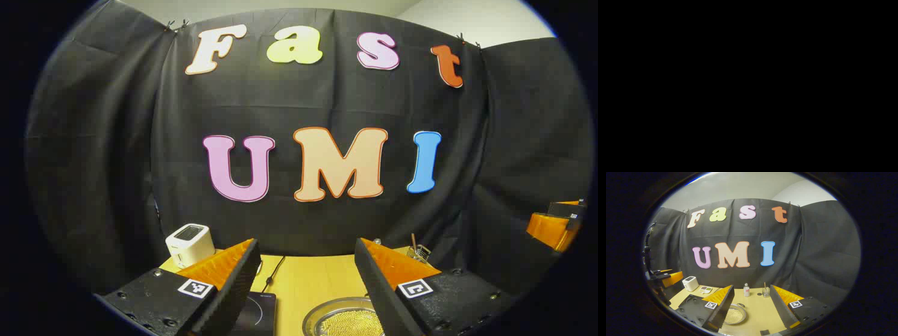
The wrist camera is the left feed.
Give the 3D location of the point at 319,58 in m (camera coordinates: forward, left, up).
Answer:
(0.628, -0.073, 0.473)

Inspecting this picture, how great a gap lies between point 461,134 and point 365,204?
558 millimetres

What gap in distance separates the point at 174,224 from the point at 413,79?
129.2 centimetres

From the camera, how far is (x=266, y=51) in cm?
63.4

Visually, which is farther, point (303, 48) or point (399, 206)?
point (399, 206)

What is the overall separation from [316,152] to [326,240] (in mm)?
423

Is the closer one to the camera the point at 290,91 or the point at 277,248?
the point at 290,91

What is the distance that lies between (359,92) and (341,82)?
80mm

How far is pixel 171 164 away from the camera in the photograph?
724 mm

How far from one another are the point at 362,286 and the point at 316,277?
0.182 m

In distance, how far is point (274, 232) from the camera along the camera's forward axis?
0.753 m

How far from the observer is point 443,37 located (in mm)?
514

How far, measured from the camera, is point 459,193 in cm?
64.4

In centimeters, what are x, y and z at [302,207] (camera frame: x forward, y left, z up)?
(72.5, -1.2, -17.5)

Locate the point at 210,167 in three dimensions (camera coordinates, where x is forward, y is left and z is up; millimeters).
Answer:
(724, 358, 0)

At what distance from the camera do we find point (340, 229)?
2.421ft

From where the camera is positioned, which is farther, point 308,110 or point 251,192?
point 251,192

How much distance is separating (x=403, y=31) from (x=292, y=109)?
2.203 ft

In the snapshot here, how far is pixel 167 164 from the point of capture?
2.374 ft

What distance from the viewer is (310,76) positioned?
64.2 cm

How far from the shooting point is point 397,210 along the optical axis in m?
0.711
